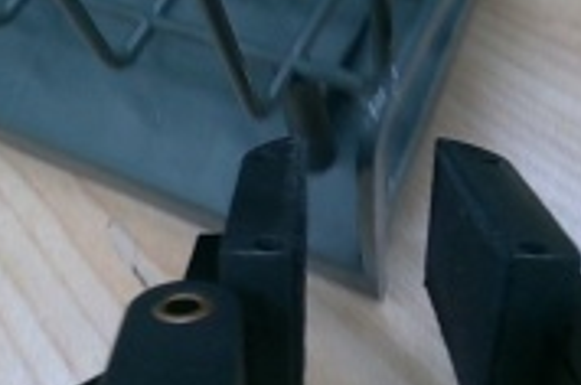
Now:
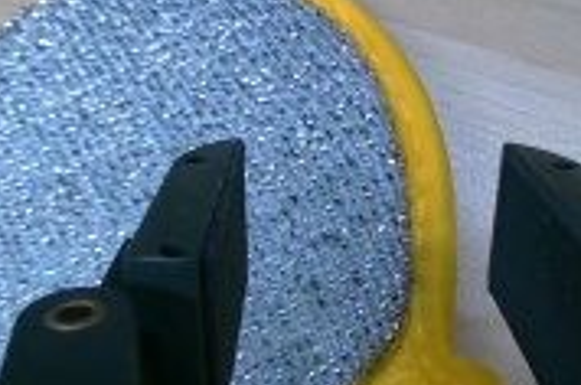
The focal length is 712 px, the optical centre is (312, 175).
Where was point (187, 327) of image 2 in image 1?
on the gripper
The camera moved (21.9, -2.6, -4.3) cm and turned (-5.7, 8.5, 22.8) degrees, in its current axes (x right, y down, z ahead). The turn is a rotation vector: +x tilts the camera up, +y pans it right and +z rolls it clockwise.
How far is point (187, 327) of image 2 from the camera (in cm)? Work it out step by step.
Same point in image 1: it moves with the camera, so can't triangulate
Estimated depth ≈ 7.4 cm
